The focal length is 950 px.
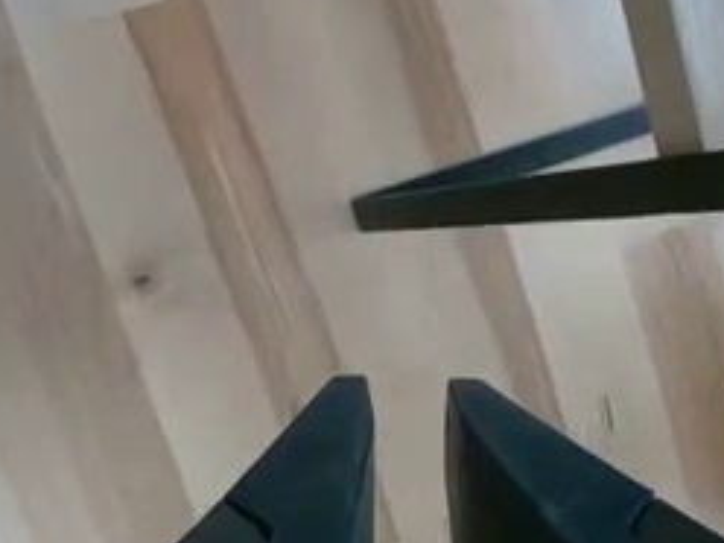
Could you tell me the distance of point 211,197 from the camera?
0.280m

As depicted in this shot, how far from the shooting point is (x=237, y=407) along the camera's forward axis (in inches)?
11.21

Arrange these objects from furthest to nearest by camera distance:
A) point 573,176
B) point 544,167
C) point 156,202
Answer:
point 544,167, point 156,202, point 573,176

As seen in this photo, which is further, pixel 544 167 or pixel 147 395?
pixel 544 167

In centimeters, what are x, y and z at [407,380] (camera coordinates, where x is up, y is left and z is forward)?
(-3.5, -1.4, 31.0)

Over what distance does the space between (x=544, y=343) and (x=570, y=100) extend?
3.36 inches

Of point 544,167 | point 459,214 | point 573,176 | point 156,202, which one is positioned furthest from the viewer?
point 544,167

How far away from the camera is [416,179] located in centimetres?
30.8

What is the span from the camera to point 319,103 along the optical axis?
0.964 ft

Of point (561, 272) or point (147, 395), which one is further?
point (561, 272)

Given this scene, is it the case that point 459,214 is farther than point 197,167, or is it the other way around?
point 197,167

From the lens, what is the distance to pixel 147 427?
0.273m

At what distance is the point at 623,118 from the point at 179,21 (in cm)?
16.4

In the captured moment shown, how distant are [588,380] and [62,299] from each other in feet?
0.606

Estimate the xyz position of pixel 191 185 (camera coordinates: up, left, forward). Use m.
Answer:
(0.025, 0.050, 0.277)

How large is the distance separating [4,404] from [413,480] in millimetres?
130

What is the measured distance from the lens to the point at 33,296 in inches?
10.17

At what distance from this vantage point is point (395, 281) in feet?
1.007

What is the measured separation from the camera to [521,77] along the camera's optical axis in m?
0.325

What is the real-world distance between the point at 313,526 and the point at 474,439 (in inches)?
0.94

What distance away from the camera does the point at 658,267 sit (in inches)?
13.96

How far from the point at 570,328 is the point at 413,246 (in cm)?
7.0

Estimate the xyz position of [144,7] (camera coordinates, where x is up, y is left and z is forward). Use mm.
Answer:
(76, 62, 269)
